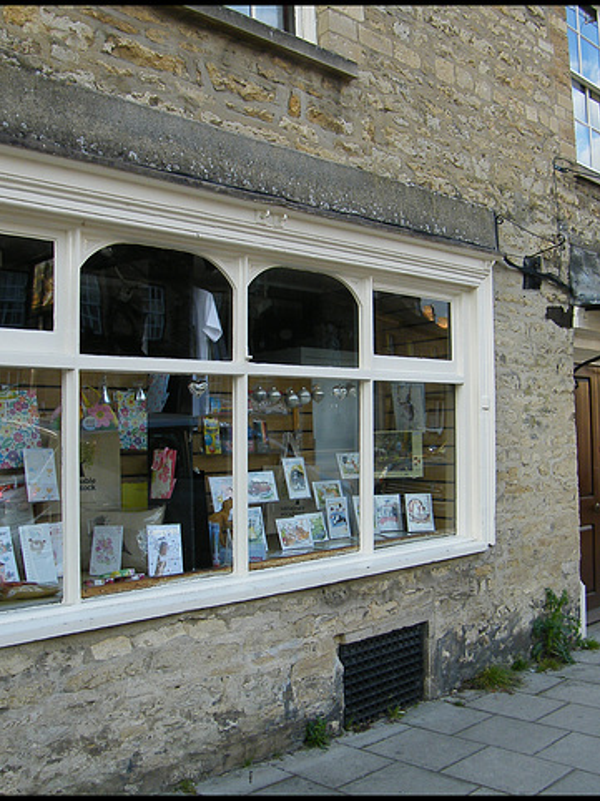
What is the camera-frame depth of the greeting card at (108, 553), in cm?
402.7
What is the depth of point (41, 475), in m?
3.777
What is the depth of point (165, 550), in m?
4.246
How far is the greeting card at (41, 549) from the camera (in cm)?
374.2
